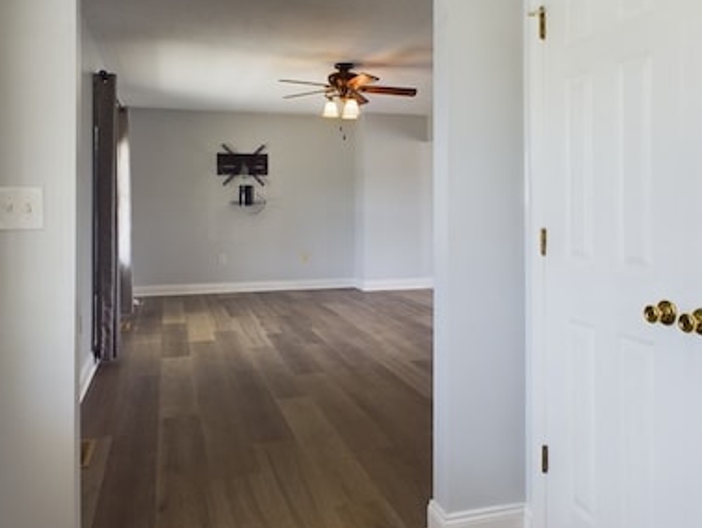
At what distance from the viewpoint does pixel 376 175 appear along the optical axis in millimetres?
8078

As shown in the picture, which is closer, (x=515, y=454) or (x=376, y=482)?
(x=515, y=454)

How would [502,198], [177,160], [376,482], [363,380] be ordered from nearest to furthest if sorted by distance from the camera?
1. [502,198]
2. [376,482]
3. [363,380]
4. [177,160]

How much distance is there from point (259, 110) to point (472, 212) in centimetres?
618

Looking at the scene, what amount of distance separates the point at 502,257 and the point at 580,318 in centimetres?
35

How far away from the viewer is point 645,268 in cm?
162

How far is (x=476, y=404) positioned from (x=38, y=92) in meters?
1.71

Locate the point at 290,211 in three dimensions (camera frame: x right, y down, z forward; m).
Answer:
(-0.82, -0.75, 8.26)

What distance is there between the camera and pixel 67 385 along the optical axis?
180 cm

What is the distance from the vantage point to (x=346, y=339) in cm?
551

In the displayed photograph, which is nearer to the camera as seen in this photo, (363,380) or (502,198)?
(502,198)

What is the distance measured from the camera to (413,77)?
580cm

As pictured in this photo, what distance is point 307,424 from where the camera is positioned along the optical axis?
3449 millimetres

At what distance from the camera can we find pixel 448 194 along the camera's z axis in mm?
2057

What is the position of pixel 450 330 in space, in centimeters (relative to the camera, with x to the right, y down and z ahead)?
(35, 22, 210)

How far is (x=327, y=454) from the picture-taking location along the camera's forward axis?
9.97 feet

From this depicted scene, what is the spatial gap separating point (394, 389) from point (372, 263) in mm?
4267

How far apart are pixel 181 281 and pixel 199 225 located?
762mm

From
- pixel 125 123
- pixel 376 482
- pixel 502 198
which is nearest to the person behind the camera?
pixel 502 198

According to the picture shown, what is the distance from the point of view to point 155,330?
5.97m

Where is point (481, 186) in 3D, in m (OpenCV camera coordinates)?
(0.46, -0.28, 2.08)

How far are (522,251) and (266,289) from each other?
641 cm

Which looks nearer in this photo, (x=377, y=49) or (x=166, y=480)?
(x=166, y=480)
